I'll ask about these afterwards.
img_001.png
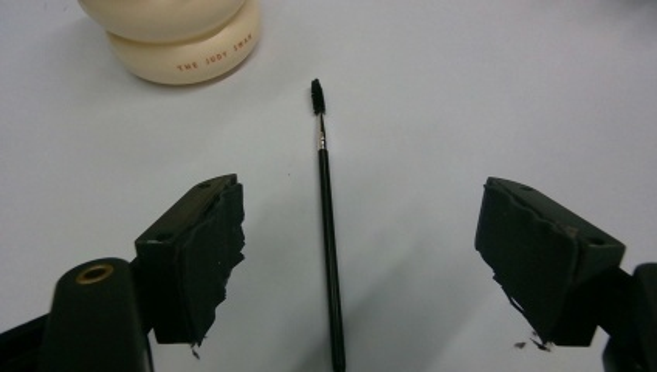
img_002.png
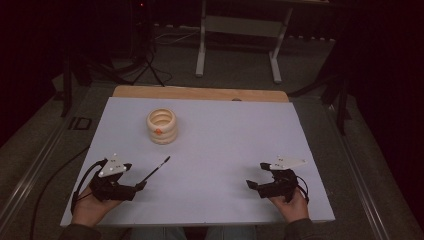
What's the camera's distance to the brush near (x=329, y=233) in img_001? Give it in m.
0.173

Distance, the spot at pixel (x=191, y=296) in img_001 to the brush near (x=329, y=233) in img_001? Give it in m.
0.108

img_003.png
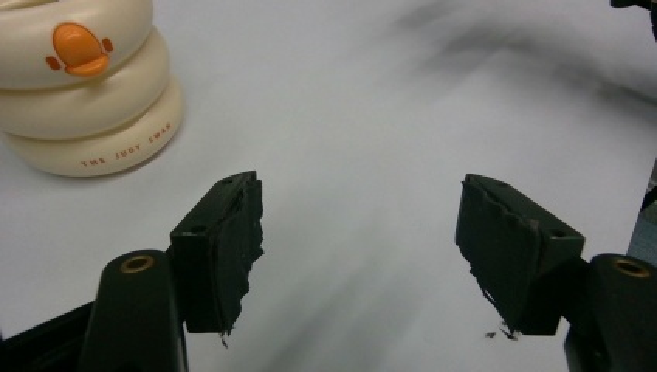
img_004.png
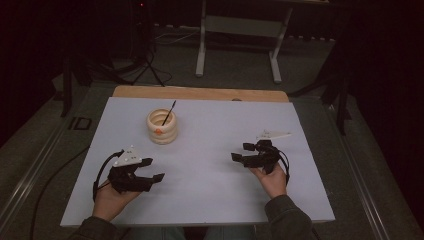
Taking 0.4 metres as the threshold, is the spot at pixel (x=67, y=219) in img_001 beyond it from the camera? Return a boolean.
False

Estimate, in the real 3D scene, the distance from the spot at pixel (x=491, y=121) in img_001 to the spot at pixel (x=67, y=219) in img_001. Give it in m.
0.255

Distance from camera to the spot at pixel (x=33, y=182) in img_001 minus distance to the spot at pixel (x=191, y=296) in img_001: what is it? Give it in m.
0.124

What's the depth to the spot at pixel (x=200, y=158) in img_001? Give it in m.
0.200

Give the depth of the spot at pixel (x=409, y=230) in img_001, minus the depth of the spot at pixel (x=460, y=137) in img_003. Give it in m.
-0.086

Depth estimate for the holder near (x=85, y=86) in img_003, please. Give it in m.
0.162

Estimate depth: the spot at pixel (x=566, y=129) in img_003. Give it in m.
0.281

